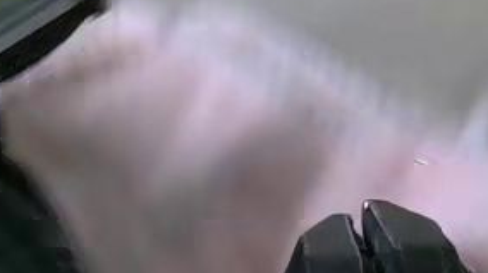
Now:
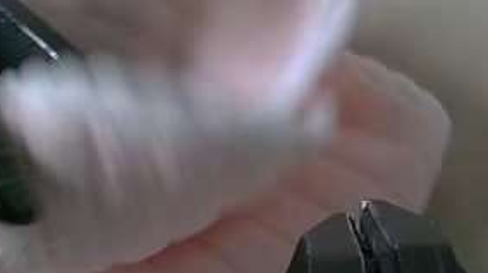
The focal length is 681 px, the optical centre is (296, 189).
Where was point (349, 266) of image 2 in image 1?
on the gripper
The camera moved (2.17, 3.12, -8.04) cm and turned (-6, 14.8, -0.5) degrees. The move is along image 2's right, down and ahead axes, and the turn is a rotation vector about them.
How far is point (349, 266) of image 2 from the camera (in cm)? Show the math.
Same point in image 1: it moves with the camera, so can't triangulate
Estimated depth: about 7.4 cm
